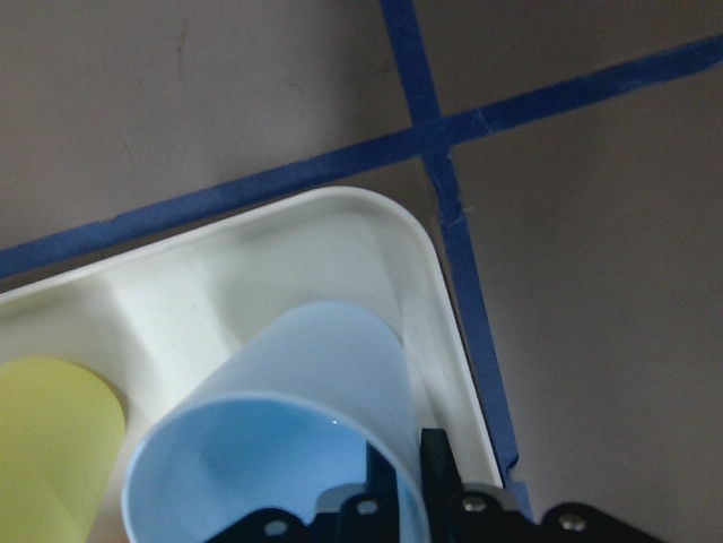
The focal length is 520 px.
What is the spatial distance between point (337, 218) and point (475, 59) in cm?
7.1

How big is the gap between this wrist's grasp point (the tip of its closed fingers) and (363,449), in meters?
0.035

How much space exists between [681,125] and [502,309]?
3.59 inches

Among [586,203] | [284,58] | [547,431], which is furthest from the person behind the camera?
[547,431]

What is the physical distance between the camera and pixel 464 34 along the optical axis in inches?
6.71

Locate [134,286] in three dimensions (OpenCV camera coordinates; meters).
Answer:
(-0.086, 0.006, 0.195)

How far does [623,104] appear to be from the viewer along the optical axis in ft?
0.591

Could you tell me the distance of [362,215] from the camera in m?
0.187

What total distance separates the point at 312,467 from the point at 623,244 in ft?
0.466

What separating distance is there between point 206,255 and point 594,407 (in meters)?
0.174

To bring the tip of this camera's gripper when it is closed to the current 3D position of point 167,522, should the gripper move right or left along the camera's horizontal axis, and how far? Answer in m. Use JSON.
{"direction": "left", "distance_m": 0.066}

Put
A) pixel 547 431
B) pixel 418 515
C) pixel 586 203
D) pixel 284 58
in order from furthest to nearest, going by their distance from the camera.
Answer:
pixel 547 431 > pixel 586 203 > pixel 284 58 > pixel 418 515

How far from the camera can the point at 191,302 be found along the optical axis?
7.80 inches

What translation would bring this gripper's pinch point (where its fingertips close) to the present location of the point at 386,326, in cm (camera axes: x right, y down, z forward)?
(-0.4, -3.7, 4.3)

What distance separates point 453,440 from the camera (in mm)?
226

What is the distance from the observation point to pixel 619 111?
18.1cm

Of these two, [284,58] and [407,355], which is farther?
[407,355]

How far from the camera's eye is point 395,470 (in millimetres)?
132

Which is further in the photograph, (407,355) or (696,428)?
(696,428)

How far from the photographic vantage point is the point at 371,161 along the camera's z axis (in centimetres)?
18.4

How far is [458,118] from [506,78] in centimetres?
2.0

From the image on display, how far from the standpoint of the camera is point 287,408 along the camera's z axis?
19.2 cm

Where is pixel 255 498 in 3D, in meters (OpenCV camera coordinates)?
(-0.036, 0.074, 0.170)

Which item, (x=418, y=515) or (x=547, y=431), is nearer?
(x=418, y=515)

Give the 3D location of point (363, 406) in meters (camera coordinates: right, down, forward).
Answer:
(-0.001, 0.035, 0.136)

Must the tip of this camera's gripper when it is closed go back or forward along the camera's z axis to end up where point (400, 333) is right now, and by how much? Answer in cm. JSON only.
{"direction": "forward", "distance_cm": 4.6}

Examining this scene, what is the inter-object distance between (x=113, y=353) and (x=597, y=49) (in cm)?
20.8
